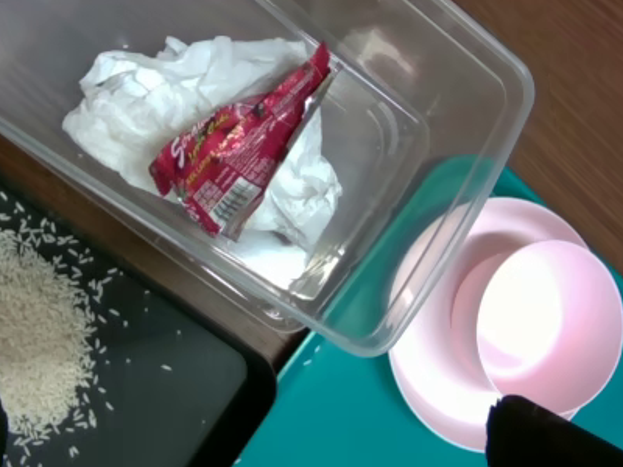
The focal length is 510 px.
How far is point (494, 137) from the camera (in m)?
0.28
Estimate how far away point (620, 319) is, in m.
0.36
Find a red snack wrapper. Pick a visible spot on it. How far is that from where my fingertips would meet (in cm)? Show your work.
Where the fingertips would meet: pixel (244, 415), depth ≈ 9.5 cm
Red snack wrapper: pixel (218, 164), depth ≈ 29.8 cm
Ahead = object depth - fingertip depth = 29.8 - 9.5 = 20.3 cm
Right of the fingertips ≈ -1.7 cm
Down from the fingertips ≈ -7.6 cm
Total distance = sqrt(ahead^2 + right^2 + down^2) = sqrt(20.3^2 + (-1.7)^2 + (-7.6)^2) = 21.7 cm
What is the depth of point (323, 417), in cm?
36.0
